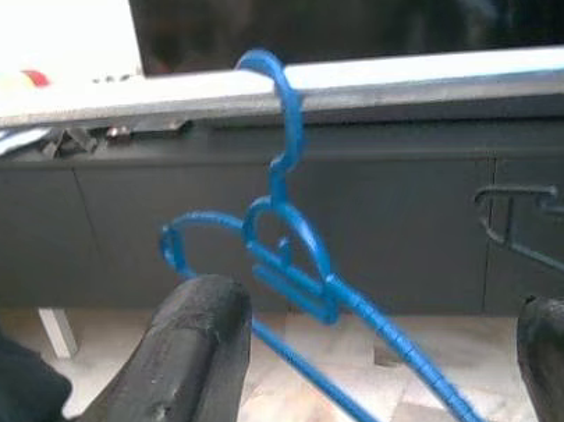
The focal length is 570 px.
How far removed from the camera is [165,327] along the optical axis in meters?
0.079

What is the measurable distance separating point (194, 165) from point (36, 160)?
302 millimetres

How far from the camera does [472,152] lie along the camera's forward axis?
2.885 feet

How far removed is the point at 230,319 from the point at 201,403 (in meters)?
0.020

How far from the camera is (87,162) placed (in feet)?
3.396

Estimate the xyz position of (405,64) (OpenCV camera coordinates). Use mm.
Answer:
(57, -67, 259)

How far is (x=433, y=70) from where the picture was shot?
0.842ft

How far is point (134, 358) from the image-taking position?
74 mm

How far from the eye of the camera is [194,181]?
3.283 ft

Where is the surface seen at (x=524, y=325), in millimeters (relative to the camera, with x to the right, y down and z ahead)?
(42, 20, 93)

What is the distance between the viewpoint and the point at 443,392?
19.6 cm

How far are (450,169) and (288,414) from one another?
602 mm

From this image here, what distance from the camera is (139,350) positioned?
76 millimetres

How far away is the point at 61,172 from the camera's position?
3.458 feet

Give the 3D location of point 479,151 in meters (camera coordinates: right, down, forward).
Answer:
(0.314, -0.095, 0.878)
